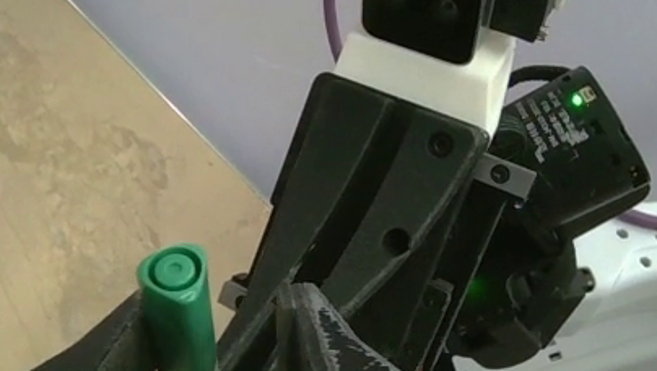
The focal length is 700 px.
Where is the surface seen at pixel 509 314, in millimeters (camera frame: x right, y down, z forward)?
(82, 59, 330)

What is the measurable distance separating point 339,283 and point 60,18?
0.559 meters

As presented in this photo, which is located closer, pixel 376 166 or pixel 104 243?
pixel 376 166

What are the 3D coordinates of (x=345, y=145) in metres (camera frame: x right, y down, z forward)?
(0.005, -0.012, 0.219)

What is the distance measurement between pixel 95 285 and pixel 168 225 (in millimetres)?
115

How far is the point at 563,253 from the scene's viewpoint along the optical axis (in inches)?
12.62

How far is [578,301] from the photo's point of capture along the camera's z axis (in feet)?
1.143

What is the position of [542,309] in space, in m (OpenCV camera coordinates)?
(0.100, 0.059, 0.340)

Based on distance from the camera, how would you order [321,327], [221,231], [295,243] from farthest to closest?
[221,231], [295,243], [321,327]

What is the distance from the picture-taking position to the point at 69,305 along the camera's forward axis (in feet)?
1.557

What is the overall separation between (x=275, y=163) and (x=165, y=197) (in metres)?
0.189

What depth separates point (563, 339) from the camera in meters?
0.480

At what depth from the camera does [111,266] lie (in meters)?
0.527

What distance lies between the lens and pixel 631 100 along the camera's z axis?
687mm

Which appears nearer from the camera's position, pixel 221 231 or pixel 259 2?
pixel 221 231

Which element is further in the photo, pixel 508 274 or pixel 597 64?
pixel 597 64

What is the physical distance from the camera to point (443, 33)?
0.765 ft

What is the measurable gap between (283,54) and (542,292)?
45.8cm

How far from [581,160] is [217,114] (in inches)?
21.42

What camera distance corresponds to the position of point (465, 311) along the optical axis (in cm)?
33.5

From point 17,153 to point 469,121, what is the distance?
39.9 cm

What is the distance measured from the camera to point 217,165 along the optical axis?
2.368 feet

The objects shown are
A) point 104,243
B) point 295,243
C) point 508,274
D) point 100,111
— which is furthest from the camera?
point 100,111
